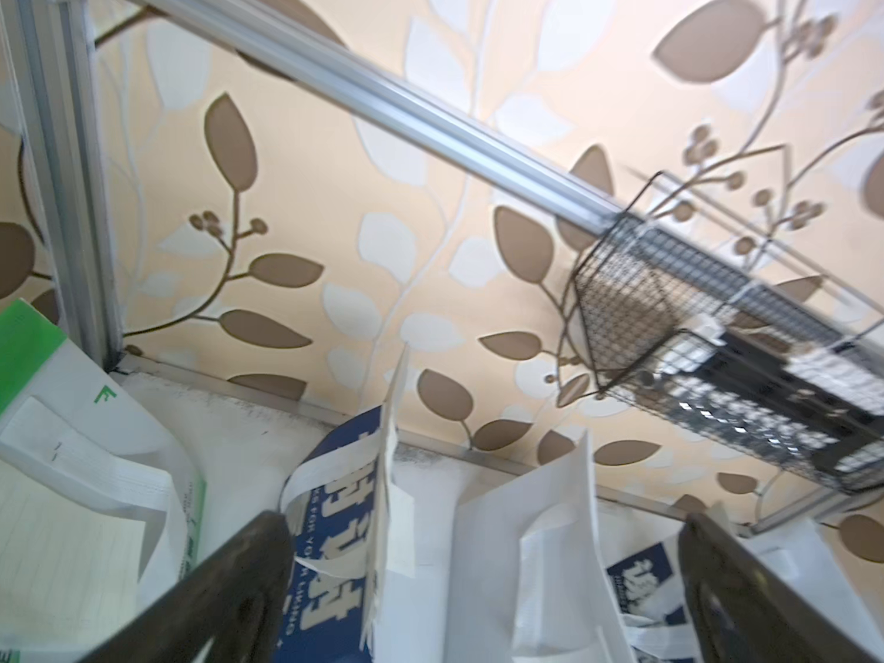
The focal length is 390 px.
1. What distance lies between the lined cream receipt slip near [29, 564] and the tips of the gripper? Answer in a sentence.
It's 27.4 cm.
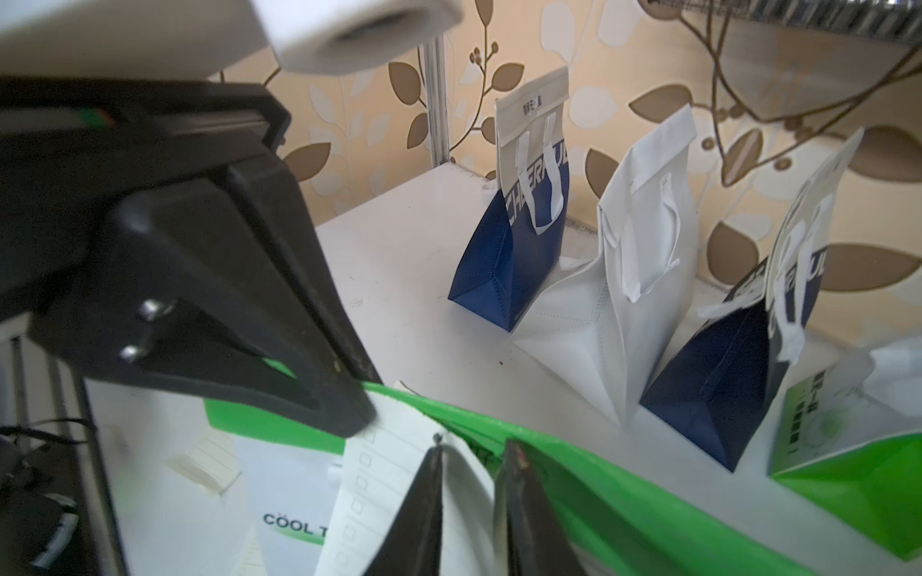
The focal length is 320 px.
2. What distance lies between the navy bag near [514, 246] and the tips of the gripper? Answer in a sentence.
It's 29.9 cm.
